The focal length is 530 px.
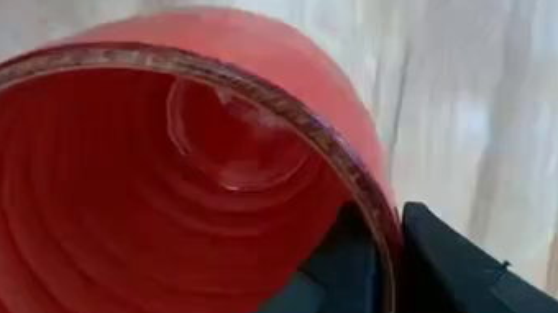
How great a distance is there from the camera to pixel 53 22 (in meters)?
0.254

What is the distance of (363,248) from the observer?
3.18 inches

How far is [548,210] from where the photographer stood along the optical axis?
9.82 inches

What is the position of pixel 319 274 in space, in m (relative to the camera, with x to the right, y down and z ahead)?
(0.006, 0.016, 0.073)

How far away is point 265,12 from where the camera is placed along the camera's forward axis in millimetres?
251

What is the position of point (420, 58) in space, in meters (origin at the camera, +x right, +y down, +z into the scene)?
(0.069, -0.047, 0.249)

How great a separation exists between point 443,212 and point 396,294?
0.573 feet

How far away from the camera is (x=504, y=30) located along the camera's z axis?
0.247 m

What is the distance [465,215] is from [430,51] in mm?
81

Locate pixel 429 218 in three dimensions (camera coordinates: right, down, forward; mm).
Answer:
(27, 11, 93)

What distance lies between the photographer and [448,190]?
0.251 meters

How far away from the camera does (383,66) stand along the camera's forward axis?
0.819 ft

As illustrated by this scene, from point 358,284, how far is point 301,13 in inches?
7.85

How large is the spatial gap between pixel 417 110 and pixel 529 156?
60 mm

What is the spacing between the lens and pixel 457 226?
0.252m

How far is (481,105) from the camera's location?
0.816 ft

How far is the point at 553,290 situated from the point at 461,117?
0.098 meters

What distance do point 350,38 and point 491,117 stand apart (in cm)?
7.9
